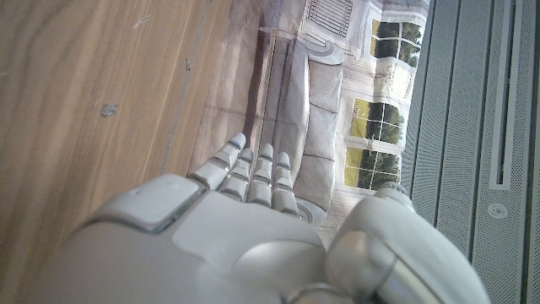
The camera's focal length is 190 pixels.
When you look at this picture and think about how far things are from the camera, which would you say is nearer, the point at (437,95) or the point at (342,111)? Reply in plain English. The point at (342,111) is in front.
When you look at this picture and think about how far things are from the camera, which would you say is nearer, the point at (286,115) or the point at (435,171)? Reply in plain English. The point at (286,115) is in front.
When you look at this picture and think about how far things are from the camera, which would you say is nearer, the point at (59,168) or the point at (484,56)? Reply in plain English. The point at (59,168) is in front.
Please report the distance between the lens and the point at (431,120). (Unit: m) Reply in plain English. Close to 1.4 m.
